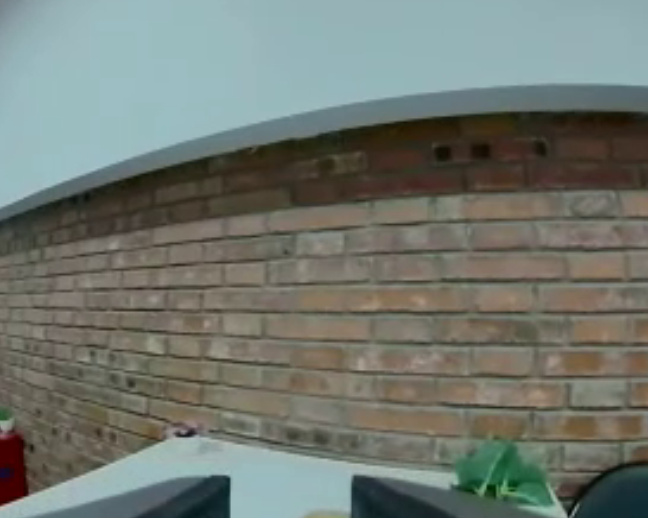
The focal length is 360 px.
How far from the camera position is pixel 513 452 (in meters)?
0.47

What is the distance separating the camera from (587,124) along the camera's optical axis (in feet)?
1.99

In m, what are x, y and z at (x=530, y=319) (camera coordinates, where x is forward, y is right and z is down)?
(0.595, 0.371, 0.100)

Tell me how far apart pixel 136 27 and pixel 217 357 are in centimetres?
93.5

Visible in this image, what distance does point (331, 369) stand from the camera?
2.269ft

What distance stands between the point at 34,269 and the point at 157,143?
81.9 cm

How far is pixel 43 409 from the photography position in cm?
97.7

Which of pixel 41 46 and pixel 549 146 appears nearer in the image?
pixel 549 146

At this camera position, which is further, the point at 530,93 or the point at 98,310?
the point at 98,310

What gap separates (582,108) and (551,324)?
0.39 m

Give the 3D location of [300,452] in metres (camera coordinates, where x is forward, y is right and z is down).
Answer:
(0.680, -0.045, 0.403)

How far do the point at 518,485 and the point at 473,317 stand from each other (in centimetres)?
29.4

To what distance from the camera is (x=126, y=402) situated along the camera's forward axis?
84.7 cm

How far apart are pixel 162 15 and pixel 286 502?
45.51 inches

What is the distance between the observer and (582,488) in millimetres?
507

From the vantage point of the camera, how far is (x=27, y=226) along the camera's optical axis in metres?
1.14

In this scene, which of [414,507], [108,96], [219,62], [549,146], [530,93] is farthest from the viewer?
[108,96]

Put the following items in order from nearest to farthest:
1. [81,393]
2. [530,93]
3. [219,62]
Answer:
[530,93] < [219,62] < [81,393]

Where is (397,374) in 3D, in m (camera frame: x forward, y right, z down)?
(0.651, 0.142, 0.215)

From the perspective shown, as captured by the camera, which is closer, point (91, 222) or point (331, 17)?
point (331, 17)

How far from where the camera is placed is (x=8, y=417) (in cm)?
103.6

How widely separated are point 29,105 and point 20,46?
51.1 cm

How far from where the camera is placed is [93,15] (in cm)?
96.4
